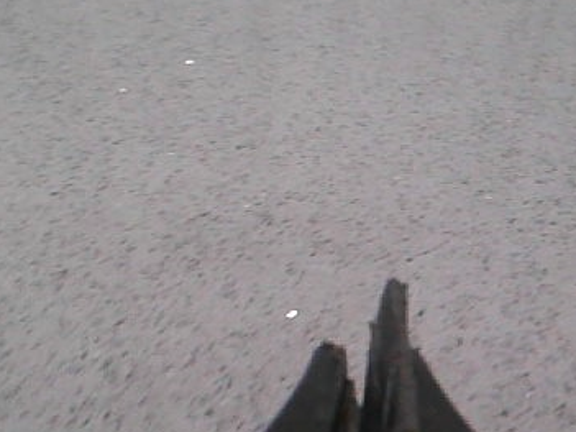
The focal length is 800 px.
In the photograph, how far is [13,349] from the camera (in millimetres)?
295

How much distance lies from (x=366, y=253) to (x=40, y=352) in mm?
131

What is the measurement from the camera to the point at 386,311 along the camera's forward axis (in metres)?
0.127

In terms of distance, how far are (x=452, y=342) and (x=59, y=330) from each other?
143 mm

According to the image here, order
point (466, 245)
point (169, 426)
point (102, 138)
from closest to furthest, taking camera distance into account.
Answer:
point (169, 426) < point (466, 245) < point (102, 138)

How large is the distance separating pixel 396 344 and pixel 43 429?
18.6cm

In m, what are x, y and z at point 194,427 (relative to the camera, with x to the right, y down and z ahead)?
(-0.030, 0.069, 0.266)

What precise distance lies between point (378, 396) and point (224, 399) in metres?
0.171

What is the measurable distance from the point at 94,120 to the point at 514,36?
0.902ft

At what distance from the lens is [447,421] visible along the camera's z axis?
9.4cm

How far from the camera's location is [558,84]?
46.8 centimetres

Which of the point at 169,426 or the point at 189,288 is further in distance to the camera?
the point at 189,288

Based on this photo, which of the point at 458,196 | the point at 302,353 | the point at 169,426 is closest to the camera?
the point at 169,426

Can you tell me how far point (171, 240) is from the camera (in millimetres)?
345

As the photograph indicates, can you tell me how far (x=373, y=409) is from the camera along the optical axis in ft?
0.372

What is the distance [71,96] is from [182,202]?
0.118 meters

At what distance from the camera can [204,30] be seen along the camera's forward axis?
0.519 meters

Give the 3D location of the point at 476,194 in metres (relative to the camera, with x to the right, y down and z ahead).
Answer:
(0.089, -0.010, 0.374)

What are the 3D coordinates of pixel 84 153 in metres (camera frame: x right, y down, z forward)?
(-0.096, -0.030, 0.399)

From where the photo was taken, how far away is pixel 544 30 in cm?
53.3

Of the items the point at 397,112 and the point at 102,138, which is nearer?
the point at 102,138

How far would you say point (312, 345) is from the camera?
0.295 m

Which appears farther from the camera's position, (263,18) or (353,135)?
(263,18)
